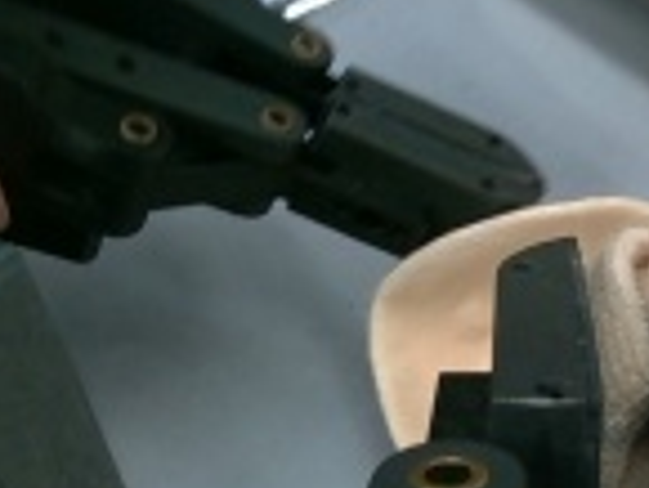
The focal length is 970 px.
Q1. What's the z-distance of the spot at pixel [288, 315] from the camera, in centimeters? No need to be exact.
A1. Somewhere near 23 cm.

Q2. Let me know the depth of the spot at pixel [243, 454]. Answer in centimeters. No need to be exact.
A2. About 21 cm.

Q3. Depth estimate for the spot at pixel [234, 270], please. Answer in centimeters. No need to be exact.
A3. It's 24 cm away.

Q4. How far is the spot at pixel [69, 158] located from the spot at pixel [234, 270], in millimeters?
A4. Around 96 mm.

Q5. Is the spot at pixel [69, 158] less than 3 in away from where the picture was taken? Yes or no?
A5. No

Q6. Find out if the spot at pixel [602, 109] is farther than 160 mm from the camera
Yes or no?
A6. Yes

